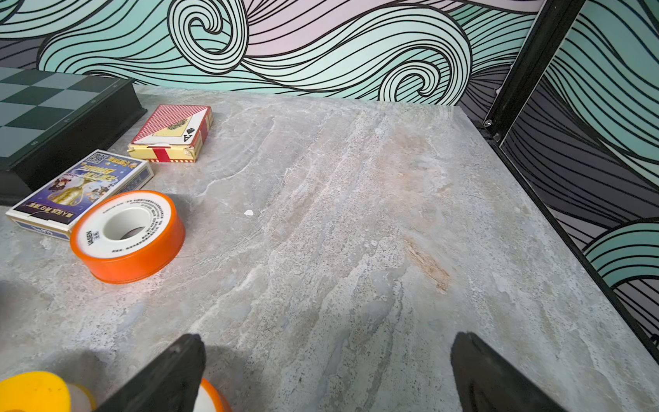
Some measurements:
**Question:** I'd like the distance from the camera to the spot at <539, 252>. In cm, please. Roughly is fine.
**Answer:** 25

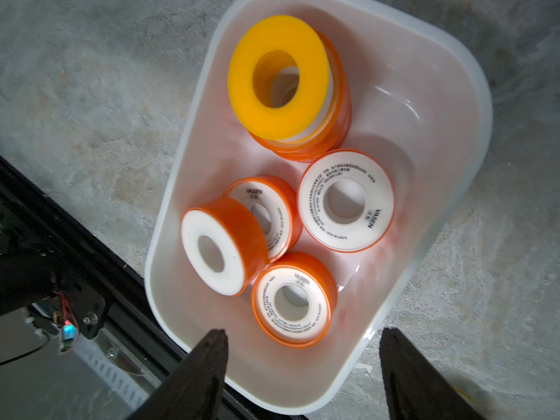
**Question:** I'd like the distance from the camera to the spot at <416, 315>. In cm, please. Roughly is fine.
**Answer:** 19

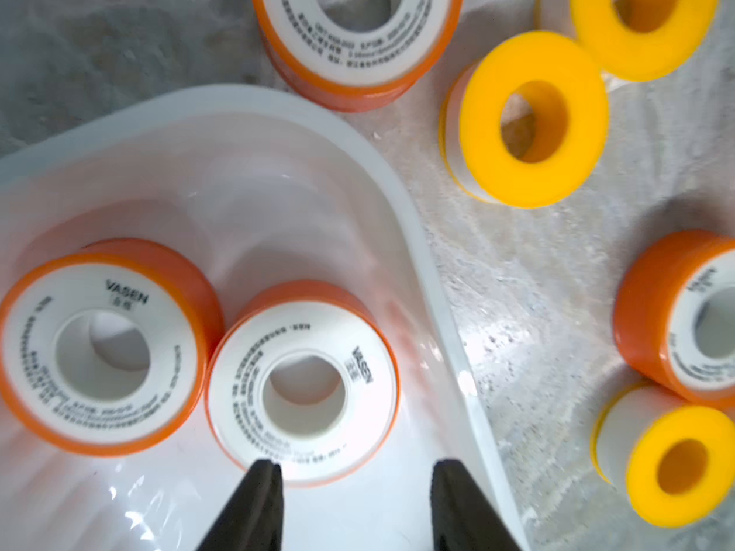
**Question:** I'd like the distance from the camera to the spot at <369, 14>. In cm, please. Roughly is fine.
**Answer:** 15

